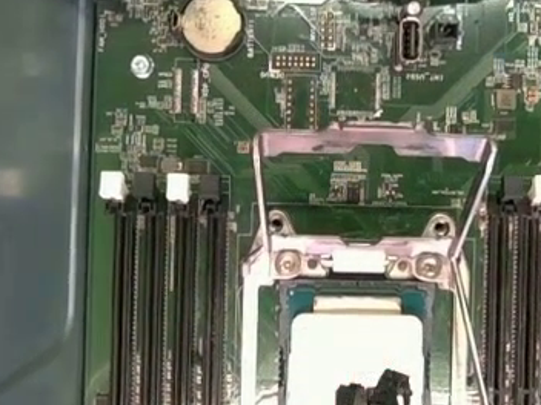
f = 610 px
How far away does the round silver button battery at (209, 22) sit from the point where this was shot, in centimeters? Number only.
20.1
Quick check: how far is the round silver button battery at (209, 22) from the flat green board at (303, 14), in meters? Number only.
0.032
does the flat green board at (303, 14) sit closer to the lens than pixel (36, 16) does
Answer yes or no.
No
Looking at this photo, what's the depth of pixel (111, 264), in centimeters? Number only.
21.2
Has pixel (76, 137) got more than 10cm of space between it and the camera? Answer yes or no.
Yes
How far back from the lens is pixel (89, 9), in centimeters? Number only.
20.6
